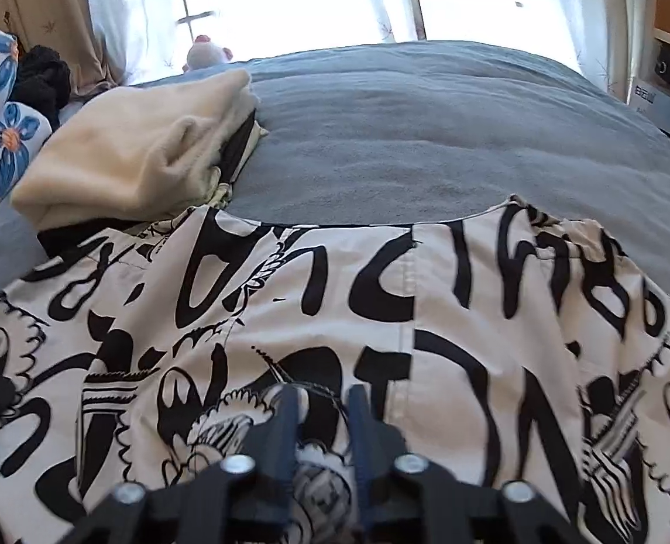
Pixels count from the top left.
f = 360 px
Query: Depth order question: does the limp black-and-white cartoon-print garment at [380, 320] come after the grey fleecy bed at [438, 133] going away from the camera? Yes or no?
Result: No
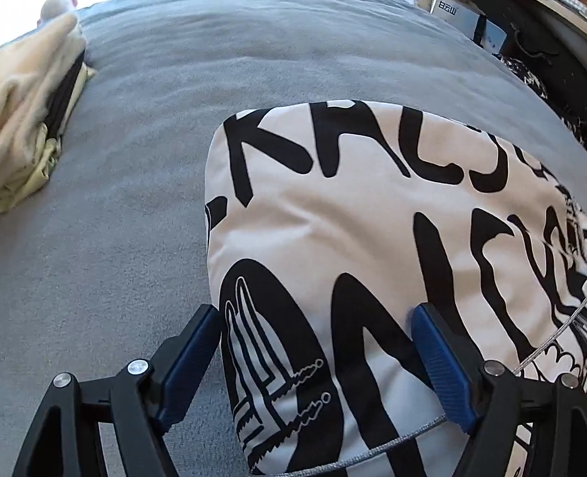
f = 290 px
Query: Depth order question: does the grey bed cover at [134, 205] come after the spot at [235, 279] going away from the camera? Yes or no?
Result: Yes
